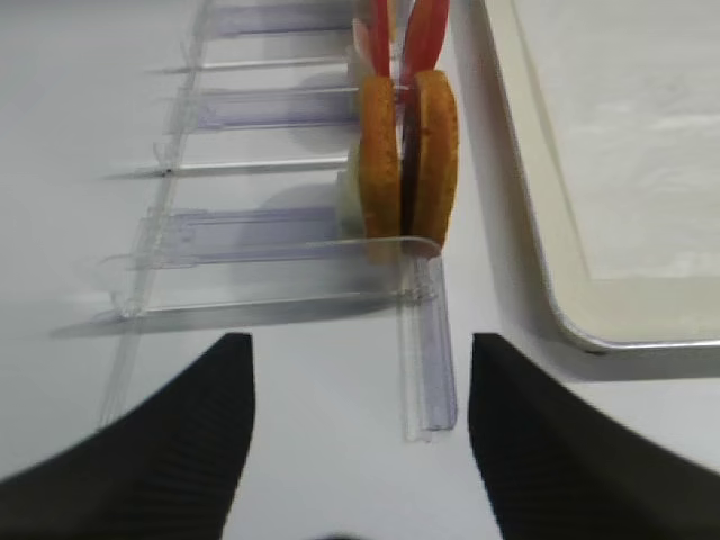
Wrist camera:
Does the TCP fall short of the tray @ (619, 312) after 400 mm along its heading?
no
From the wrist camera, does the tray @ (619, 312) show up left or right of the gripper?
right
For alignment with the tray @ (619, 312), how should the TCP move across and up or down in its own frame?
right: 144 mm; down: 77 mm
